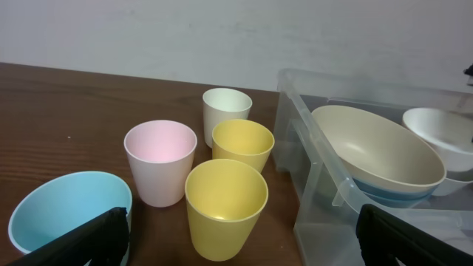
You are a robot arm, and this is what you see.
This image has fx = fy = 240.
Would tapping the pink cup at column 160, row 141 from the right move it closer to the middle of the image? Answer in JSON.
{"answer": "no"}
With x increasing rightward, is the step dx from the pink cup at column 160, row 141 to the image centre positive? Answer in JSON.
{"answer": "yes"}
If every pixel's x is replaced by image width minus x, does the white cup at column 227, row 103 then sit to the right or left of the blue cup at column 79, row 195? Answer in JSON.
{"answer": "left"}
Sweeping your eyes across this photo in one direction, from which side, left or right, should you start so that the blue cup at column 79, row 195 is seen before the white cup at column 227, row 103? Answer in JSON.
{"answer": "left"}
